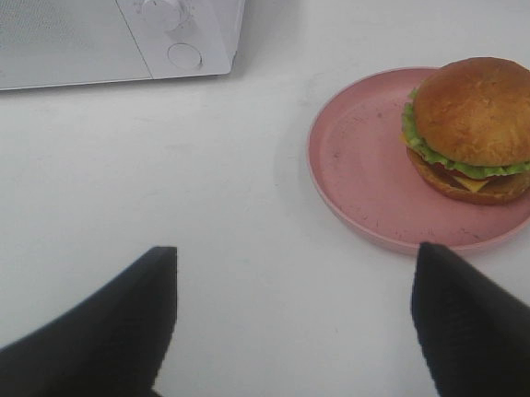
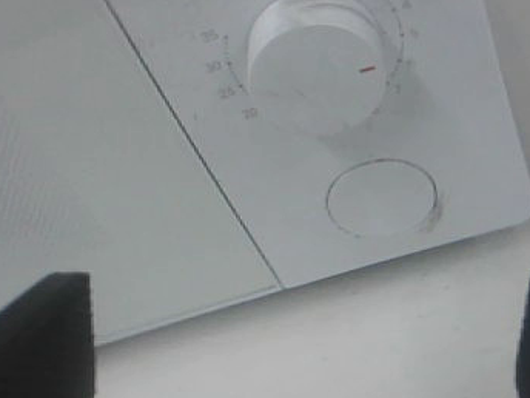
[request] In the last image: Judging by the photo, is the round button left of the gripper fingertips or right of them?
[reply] Right.
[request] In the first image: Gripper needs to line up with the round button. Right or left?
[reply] Left.
